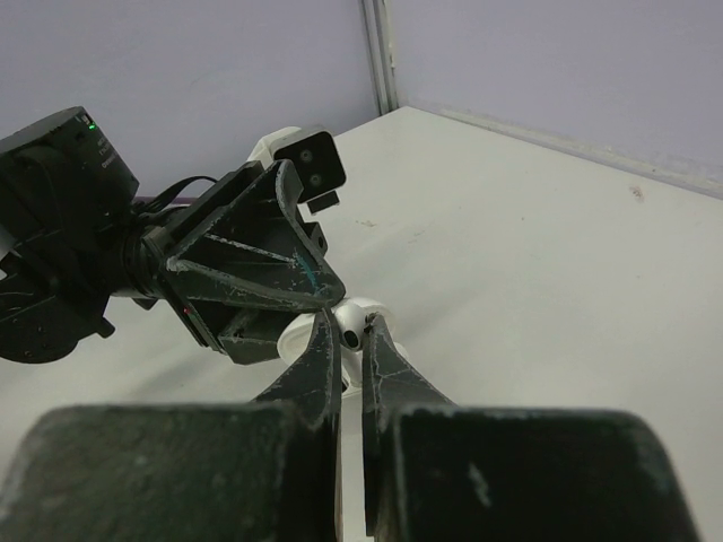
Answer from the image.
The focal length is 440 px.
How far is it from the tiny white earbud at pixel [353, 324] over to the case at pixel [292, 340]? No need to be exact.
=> Going straight from the tiny white earbud at pixel [353, 324] to the case at pixel [292, 340] covers 46mm.
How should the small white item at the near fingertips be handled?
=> Grip it lightly and pull it away slowly so it doesn't slip or get damaged.
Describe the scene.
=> A black robot gripper reaches in from the left and holds a small, rounded white object over a plain white surface. The dark fingers of the camera's own gripper reach up from the bottom and meet at a small white piece with a dark oval on it. Pale walls stand behind the surface.
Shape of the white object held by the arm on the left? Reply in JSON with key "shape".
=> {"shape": "rounded"}
